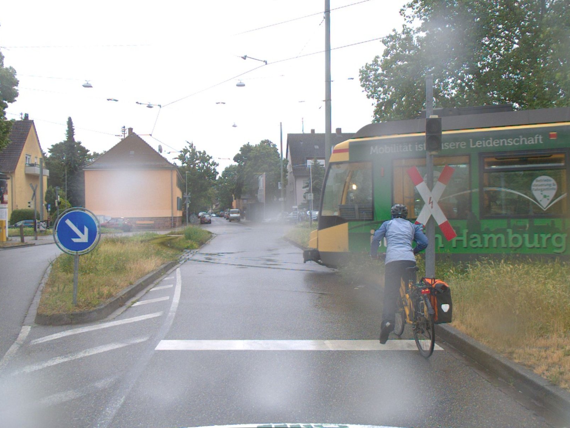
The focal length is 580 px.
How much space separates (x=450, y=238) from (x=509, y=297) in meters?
2.80

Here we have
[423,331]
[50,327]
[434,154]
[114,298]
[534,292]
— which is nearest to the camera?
[423,331]

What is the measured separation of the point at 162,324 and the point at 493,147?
7.25 meters

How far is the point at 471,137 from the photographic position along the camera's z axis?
11.7m

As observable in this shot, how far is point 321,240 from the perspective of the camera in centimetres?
1327

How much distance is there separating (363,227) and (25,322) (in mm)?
7148

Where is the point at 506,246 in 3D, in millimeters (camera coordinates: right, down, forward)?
(4346, 612, 11427)

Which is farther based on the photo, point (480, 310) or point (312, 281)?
point (312, 281)

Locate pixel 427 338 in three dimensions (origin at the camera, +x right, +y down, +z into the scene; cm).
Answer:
(166, 139, 678)

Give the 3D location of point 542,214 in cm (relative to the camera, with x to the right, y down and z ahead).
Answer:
(492, 2, 1113)

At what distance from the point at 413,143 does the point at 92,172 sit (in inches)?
2311

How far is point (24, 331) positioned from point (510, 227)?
8874 mm

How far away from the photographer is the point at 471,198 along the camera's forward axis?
11.7 meters

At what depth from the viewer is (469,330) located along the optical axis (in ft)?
22.3

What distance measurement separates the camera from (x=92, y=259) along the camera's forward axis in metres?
13.9

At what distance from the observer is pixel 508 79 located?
3051cm

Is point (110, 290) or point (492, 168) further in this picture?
point (492, 168)

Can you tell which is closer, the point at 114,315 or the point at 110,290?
the point at 114,315

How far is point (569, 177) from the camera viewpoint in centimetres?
1101

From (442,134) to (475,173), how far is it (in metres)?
1.00

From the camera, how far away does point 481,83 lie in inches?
1346

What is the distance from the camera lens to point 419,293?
6347mm

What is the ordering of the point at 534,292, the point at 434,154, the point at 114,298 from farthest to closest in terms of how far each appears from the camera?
the point at 434,154
the point at 114,298
the point at 534,292
